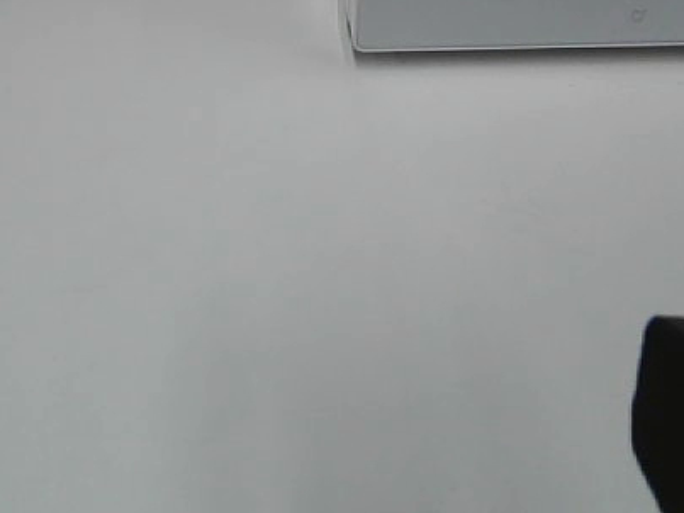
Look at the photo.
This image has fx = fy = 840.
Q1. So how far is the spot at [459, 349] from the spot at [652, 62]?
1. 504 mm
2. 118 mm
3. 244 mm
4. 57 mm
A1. 3.

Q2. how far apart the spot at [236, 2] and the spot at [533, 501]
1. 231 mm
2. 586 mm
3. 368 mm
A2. 3.

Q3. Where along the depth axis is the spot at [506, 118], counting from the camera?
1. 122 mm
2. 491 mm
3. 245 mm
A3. 2.

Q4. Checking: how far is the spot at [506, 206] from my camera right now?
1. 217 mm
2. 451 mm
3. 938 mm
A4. 2.

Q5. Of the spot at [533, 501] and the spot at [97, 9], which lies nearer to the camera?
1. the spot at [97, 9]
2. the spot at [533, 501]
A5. 2.

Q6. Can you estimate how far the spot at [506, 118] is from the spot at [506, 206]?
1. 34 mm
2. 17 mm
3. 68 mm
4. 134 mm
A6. 3.

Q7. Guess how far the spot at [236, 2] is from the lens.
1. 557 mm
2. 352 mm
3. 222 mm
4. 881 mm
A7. 1.

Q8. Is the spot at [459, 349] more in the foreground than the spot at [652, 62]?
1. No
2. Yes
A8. 2.

